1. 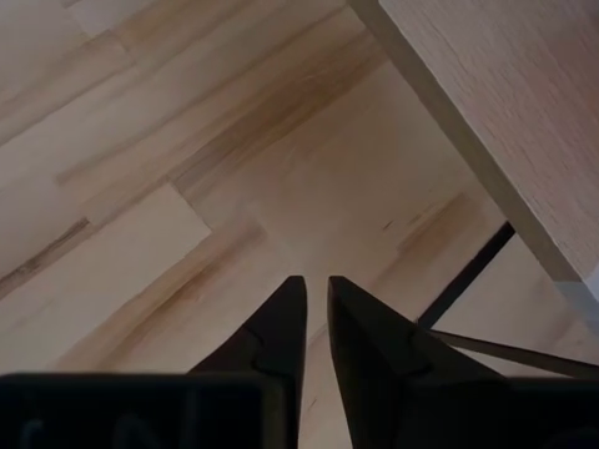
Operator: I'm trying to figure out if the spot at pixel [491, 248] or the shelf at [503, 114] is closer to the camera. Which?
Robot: shelf at [503, 114]
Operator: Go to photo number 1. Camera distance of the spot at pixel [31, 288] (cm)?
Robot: 21.7
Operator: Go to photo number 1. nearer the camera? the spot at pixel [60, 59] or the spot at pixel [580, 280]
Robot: spot at pixel [580, 280]
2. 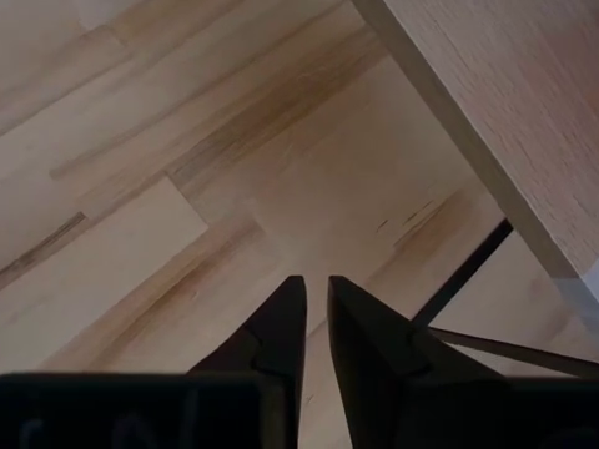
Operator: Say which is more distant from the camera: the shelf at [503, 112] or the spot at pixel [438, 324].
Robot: spot at pixel [438, 324]
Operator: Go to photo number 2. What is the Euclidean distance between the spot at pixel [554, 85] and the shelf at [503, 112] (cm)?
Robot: 2.7
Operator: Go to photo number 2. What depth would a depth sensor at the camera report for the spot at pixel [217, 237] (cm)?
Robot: 25.0
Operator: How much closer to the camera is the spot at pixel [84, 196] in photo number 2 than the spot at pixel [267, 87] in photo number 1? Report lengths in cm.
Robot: 4.4
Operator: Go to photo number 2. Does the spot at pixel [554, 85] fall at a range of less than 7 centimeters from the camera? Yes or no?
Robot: no
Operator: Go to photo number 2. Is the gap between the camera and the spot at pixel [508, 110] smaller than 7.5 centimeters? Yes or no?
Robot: no
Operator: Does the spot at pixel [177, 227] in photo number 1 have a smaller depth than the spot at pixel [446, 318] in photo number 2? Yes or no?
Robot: yes
